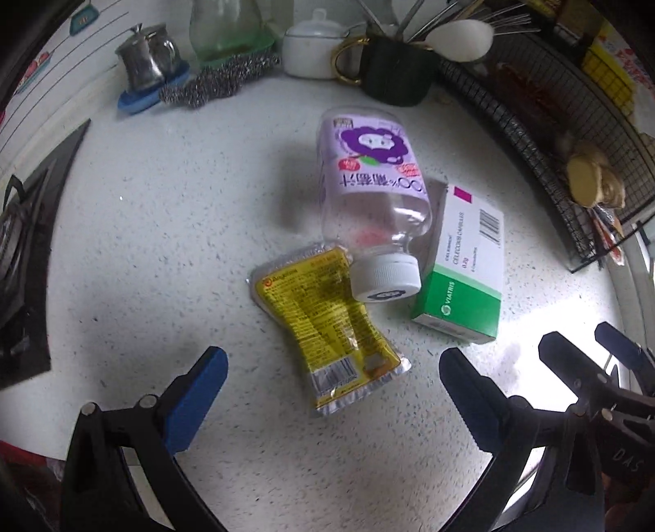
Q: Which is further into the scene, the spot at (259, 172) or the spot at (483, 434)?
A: The spot at (259, 172).
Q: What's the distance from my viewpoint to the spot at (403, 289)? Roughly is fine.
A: 125 millimetres.
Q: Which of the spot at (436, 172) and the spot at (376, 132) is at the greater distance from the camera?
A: The spot at (436, 172).
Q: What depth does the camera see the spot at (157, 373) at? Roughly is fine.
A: 131 millimetres.
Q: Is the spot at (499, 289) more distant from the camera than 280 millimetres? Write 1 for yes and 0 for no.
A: 0
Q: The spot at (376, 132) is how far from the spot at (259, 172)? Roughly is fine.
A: 97 millimetres.
